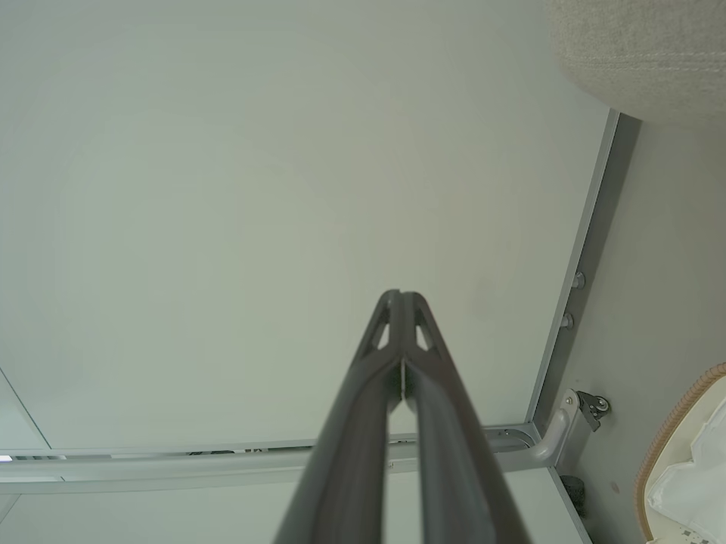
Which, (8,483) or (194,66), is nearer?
(194,66)

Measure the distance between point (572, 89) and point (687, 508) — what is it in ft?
1.939

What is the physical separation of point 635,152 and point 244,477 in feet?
3.238

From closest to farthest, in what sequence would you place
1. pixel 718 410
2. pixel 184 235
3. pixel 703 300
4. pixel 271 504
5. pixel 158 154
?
pixel 718 410 < pixel 703 300 < pixel 158 154 < pixel 184 235 < pixel 271 504

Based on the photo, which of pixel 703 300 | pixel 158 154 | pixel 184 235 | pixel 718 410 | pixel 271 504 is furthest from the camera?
pixel 271 504

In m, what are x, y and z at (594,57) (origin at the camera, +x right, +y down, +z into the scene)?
(0.162, -0.151, 0.243)

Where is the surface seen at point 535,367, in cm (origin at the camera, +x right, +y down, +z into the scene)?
(39.7, 22.0, 82.3)

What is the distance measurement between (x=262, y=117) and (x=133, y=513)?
30.56 inches

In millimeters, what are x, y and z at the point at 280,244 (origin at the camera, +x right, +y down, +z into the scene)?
(-144, -49, 669)

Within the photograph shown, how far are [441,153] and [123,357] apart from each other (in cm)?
73.3

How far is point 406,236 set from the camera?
2.195 feet

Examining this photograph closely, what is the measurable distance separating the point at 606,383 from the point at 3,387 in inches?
47.61

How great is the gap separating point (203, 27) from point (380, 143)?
0.961 ft

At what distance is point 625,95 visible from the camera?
245mm

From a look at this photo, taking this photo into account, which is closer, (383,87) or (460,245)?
(383,87)

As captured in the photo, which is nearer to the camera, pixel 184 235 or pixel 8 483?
pixel 184 235

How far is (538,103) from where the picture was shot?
56.1 cm

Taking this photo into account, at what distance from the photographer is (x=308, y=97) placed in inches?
22.15

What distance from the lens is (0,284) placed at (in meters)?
0.680

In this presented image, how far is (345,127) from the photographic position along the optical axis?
582 mm

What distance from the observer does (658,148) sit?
21.95 inches

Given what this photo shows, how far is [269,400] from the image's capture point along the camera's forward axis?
846 millimetres

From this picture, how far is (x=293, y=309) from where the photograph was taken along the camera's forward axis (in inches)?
28.86
